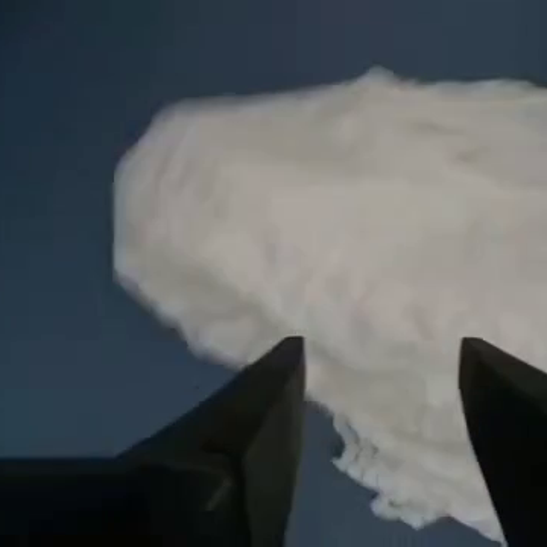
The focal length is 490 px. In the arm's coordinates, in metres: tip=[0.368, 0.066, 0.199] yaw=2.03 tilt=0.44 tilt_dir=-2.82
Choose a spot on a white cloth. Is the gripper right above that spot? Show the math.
White cloth: pixel (383, 215)
Going straight down, the gripper lands at: (345, 336)
Gap right in the picture: about 0.023 m
Gap up in the picture: about 0.077 m
Picture right, in the arm's axes = (cos(yaw), sin(yaw)) = (cos(2.03), sin(2.03)) = (-0.443, 0.896)
Picture up, in the arm's axes = (-sin(yaw), cos(yaw)) = (-0.896, -0.443)
Move = gap right * picture right + gap up * picture up = 0.023 * (-0.443, 0.896) + 0.077 * (-0.896, -0.443) = (-0.079, -0.014) m
Target = tip + move = (0.368, 0.066) + (-0.079, -0.014) = (0.289, 0.052) m
Length of the move = sqrt((-0.079)^2 + (-0.014)^2) = 0.080 m
Lined up (within 0.02 m)? 0.080 >= 0.02, so no
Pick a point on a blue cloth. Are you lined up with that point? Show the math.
Blue cloth: pixel (18, 363)
Going straight down, the gripper lands at: (345, 336)
Gap right in the picture: about -0.199 m
Gap up in the picture: about -0.017 m
Picture right, in the arm's axes = (cos(yaw), sin(yaw)) = (cos(2.03), sin(2.03)) = (-0.443, 0.896)
Picture up, in the arm's axes = (-sin(yaw), cos(yaw)) = (-0.896, -0.443)
Move = gap right * picture right + gap up * picture up = -0.199 * (-0.443, 0.896) + (-0.017) * (-0.896, -0.443) = (0.103, -0.171) m
Target = tip + move = (0.368, 0.066) + (0.103, -0.171) = (0.471, -0.105) m
Length of the move = sqrt(0.103^2 + (-0.171)^2) = 0.200 m
Lined up (within 0.02 m)? 0.200 >= 0.02, so no
